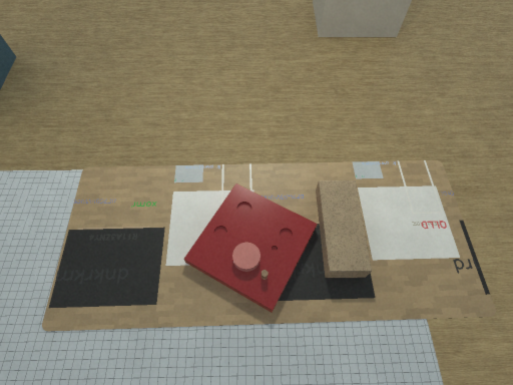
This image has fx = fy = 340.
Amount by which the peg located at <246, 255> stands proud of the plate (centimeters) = 1.3 cm
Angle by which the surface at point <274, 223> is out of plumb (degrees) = 90 degrees
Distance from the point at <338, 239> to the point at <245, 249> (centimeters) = 14.3 cm
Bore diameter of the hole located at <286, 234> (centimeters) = 2.1 cm
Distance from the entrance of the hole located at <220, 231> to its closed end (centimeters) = 0.4 cm
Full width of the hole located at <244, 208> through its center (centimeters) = 2.5 cm
